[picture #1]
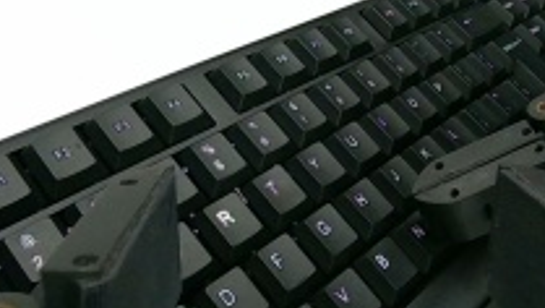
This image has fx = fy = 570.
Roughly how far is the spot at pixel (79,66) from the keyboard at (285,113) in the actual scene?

7.7 cm

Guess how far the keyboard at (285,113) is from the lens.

19.2 cm

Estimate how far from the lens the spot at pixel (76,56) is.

20.8 cm

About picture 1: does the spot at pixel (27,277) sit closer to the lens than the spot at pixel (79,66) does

yes

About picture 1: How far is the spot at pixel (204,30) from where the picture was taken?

23.7 cm

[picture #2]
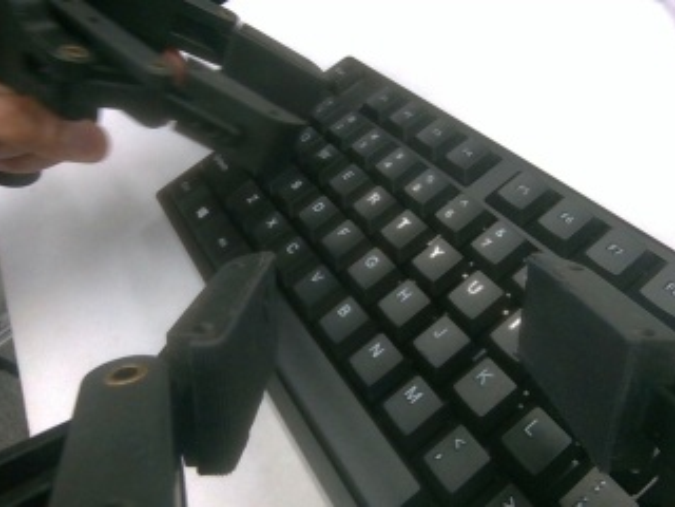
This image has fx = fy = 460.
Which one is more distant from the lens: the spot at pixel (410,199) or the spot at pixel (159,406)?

the spot at pixel (410,199)

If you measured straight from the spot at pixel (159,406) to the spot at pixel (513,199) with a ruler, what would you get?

13.8 cm

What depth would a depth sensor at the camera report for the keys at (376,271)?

16.3 cm

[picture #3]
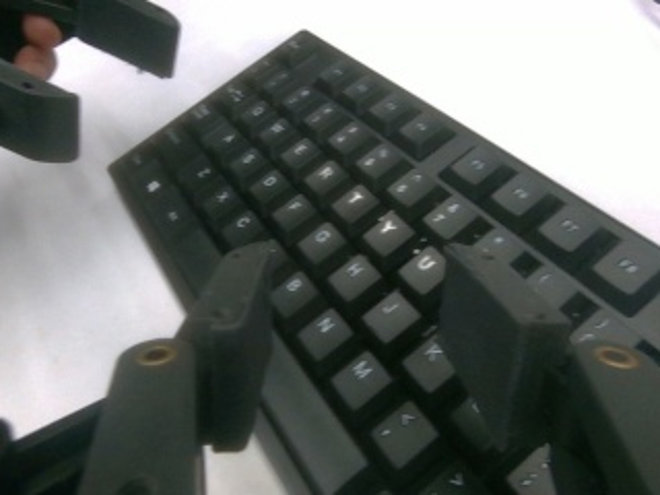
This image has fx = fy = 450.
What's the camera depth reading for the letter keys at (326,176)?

17.6 cm

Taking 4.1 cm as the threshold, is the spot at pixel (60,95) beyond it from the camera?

yes

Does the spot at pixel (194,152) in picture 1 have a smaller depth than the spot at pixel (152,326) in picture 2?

yes

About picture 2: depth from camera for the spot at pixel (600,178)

18.2 cm

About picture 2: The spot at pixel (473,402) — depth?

12.8 cm

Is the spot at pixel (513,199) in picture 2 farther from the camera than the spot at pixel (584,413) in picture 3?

yes

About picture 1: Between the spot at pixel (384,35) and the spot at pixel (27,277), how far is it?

16.9 cm

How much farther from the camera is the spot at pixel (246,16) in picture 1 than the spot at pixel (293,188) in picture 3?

7.2 cm

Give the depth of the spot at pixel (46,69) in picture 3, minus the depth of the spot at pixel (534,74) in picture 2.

-5.0 cm

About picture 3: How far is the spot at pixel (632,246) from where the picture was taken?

13.2 cm

